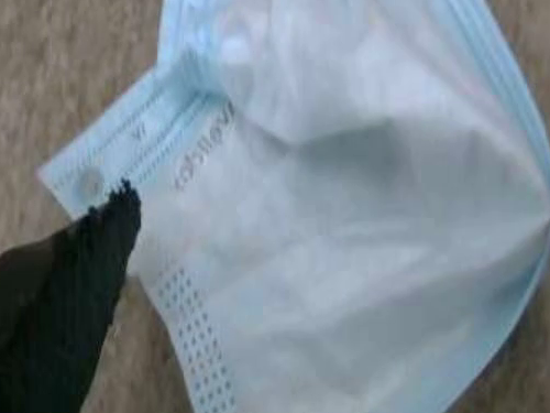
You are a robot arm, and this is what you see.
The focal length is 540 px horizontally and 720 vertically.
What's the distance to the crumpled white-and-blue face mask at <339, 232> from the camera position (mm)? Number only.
131
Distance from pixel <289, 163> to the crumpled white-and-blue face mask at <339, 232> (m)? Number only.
0.018
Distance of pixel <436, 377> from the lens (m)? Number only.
0.123
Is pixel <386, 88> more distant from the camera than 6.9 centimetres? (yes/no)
yes
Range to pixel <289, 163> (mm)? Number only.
136
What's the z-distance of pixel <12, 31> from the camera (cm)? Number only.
16.9
